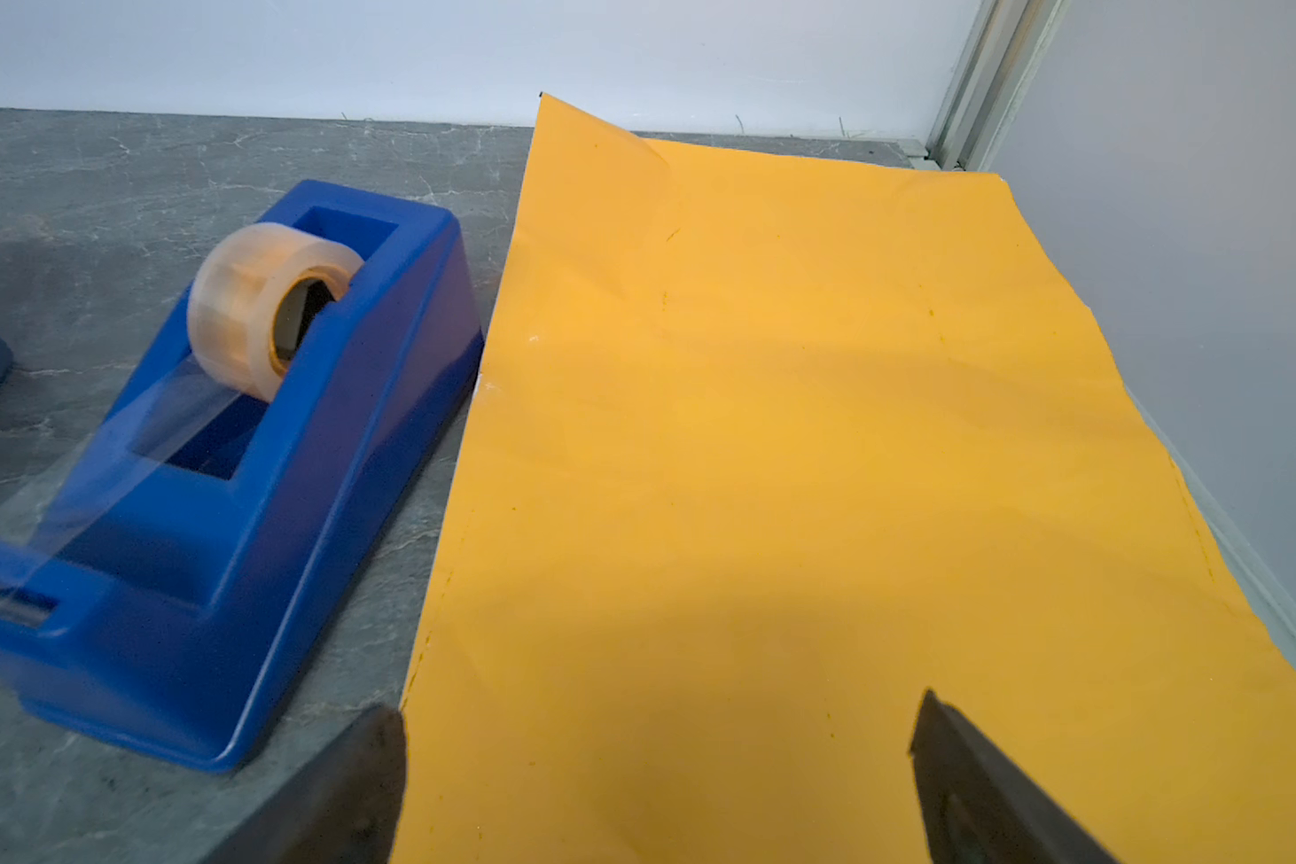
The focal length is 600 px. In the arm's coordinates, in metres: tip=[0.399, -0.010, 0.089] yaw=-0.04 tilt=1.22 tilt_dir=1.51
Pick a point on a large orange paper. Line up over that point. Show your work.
Large orange paper: at (817, 482)
Where the gripper would land: (638, 834)
Error right in the image ~ 0.066 m
Error up in the image ~ 0.102 m
Image right, in the arm's axes = (cos(yaw), sin(yaw)) = (cos(-0.04), sin(-0.04)) = (0.999, -0.040)
Image up, in the arm's axes = (-sin(yaw), cos(yaw)) = (0.040, 0.999)
Move = error right * image right + error up * image up = 0.066 * (0.999, -0.040) + 0.102 * (0.040, 0.999) = (0.070, 0.099) m
Goal = tip + move = (0.399, -0.010) + (0.070, 0.099) = (0.469, 0.089) m
Length of the move = sqrt(0.070**2 + 0.099**2) = 0.121 m
Lined up before moving (within 0.02 m)? 0.121 >= 0.02, so no
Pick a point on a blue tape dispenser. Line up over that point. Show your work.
Blue tape dispenser: at (149, 619)
Where the gripper would land: (638, 834)
Error right in the image ~ -0.099 m
Error up in the image ~ 0.025 m
Image right, in the arm's axes = (cos(yaw), sin(yaw)) = (cos(-0.04), sin(-0.04)) = (0.999, -0.040)
Image up, in the arm's axes = (-sin(yaw), cos(yaw)) = (0.040, 0.999)
Move = error right * image right + error up * image up = -0.099 * (0.999, -0.040) + 0.025 * (0.040, 0.999) = (-0.098, 0.029) m
Goal = tip + move = (0.399, -0.010) + (-0.098, 0.029) = (0.301, 0.019) m
Length of the move = sqrt((-0.098)**2 + 0.029**2) = 0.102 m
Lined up before moving (within 0.02 m)? 0.102 >= 0.02, so no
